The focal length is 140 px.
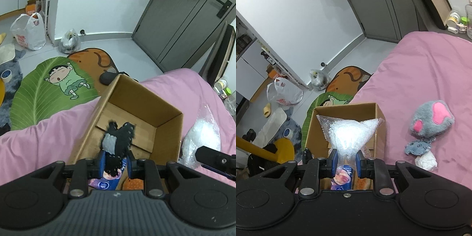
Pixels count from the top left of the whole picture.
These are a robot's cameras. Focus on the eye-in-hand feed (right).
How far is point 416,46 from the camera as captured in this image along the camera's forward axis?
39.6 centimetres

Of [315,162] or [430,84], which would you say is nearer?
[315,162]

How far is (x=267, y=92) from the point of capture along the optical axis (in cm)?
107.8

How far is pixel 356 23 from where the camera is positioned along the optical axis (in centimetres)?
123.6

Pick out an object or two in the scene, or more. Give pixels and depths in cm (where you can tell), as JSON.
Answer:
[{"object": "blue packet", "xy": [341, 180], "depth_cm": 27.7}, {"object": "white crumpled wad", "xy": [426, 161], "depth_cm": 22.9}, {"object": "clear bubble-wrap bag", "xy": [348, 134]}]

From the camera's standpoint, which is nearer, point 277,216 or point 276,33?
point 277,216

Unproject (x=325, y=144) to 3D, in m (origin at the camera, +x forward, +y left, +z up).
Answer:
(0.342, 0.073, -0.069)

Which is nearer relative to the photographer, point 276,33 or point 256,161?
point 276,33

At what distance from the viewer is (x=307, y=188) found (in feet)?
0.18

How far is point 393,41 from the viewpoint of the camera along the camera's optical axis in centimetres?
117.9

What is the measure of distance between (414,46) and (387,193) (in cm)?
49.4

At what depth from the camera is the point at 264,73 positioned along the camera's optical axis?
1782mm

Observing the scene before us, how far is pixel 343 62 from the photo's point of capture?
1.31 meters

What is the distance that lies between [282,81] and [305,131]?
488 millimetres

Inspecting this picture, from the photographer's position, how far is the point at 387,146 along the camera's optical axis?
0.994ft

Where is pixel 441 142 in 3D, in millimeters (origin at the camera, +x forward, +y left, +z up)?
(250, -192, -53)

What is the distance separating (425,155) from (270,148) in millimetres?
1193

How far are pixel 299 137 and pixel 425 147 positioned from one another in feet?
3.23
